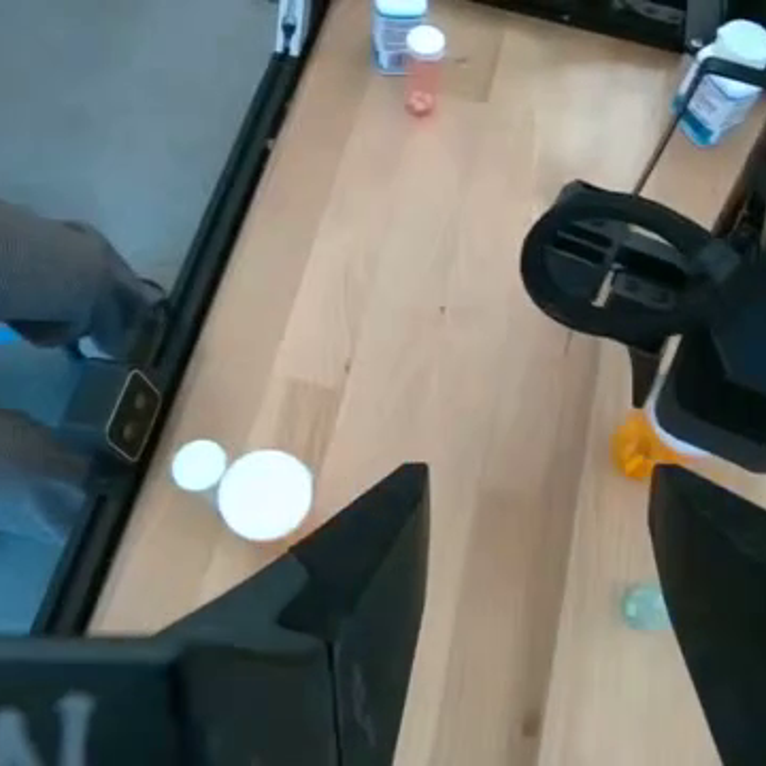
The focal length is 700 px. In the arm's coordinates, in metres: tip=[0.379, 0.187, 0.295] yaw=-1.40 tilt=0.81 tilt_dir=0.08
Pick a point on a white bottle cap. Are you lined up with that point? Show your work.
White bottle cap: pixel (267, 481)
Spot straight below the gripper: (434, 650)
Error right in the image ≈ -0.089 m
Error up in the image ≈ 0.072 m
Image right, in the arm's axes = (cos(yaw), sin(yaw)) = (cos(-1.40), sin(-1.40)) = (0.170, -0.985)
Image up, in the arm's axes = (-sin(yaw), cos(yaw)) = (0.985, 0.170)
Move = error right × image right + error up × image up = -0.089 × (0.170, -0.985) + 0.072 × (0.985, 0.170) = (0.056, 0.100) m
New position = tip + move = (0.379, 0.187) + (0.056, 0.100) = (0.435, 0.287) m
Distance to move = √(0.056² + 0.100²) = 0.115 m
Lined up (within 0.02 m)? 0.115 ≥ 0.02, so no
